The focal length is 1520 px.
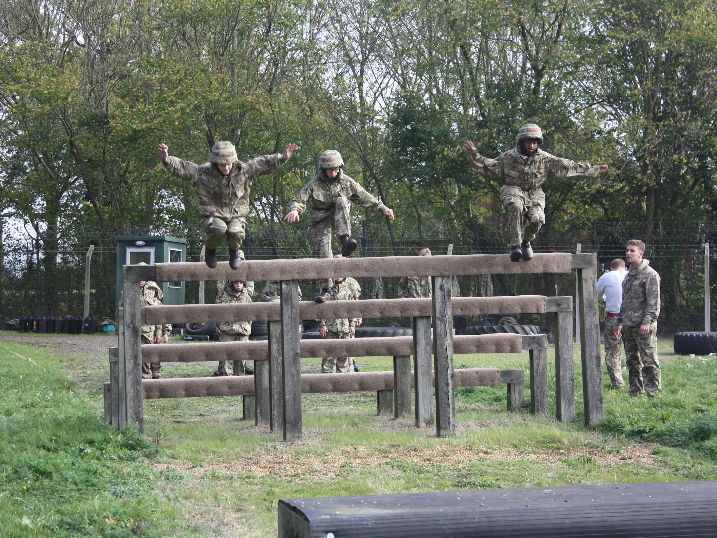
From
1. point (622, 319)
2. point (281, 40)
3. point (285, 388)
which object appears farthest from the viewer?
point (281, 40)

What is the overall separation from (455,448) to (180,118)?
32800mm

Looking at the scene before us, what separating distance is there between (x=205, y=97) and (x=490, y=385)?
93.3 feet

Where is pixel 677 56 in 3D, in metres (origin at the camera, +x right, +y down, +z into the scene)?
(9.31, -6.21, 44.47)

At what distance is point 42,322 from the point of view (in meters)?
43.9

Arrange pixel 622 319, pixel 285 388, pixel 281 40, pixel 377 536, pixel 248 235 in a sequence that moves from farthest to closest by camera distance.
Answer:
pixel 281 40 > pixel 248 235 > pixel 622 319 > pixel 285 388 > pixel 377 536

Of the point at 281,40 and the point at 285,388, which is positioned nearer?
the point at 285,388

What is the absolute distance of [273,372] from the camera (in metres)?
15.2

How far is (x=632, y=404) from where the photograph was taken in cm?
1696

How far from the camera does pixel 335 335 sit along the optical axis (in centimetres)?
2395

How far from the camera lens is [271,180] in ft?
176

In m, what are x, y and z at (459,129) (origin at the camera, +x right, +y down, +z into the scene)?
(3.23, -4.46, 48.73)

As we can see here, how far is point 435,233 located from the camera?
41.6m

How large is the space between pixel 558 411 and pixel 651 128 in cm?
2794

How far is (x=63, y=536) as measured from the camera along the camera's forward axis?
8728 millimetres

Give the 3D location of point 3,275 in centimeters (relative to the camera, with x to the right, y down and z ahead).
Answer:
(-1094, 20, 4680)

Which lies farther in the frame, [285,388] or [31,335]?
[31,335]

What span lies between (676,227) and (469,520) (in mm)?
40117

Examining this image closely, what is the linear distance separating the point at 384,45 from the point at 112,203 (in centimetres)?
1122

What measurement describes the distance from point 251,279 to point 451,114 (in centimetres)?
3403

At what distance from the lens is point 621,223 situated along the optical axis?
44.7m

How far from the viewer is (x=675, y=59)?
145 feet

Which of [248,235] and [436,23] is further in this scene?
[436,23]
